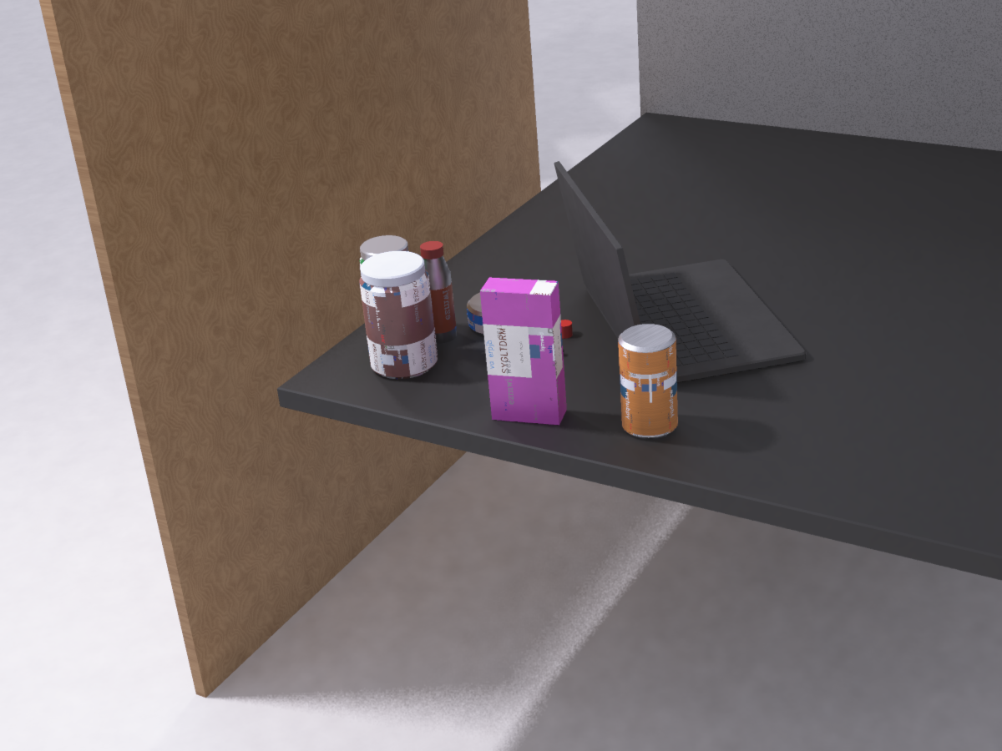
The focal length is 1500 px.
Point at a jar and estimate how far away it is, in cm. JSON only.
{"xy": [398, 315], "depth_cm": 188.6}
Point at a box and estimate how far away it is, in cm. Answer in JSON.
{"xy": [523, 350], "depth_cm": 176.6}
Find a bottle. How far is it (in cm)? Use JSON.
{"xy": [440, 291], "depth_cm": 198.1}
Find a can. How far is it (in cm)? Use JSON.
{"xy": [648, 380], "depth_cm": 171.8}
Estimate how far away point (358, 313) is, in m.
2.511
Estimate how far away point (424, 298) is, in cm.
189.9
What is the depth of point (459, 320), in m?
2.072
